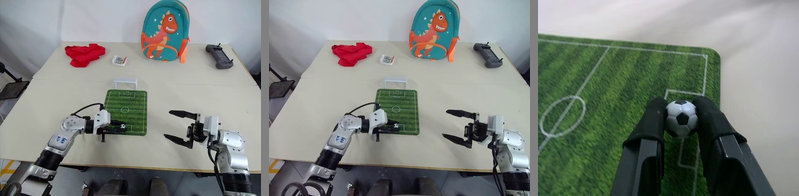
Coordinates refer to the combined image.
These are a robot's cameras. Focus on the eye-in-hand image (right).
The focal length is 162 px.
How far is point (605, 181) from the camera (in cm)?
9.9
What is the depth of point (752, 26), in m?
0.186
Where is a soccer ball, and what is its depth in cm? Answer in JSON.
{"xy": [680, 118], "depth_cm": 8.4}
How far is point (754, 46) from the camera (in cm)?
16.4
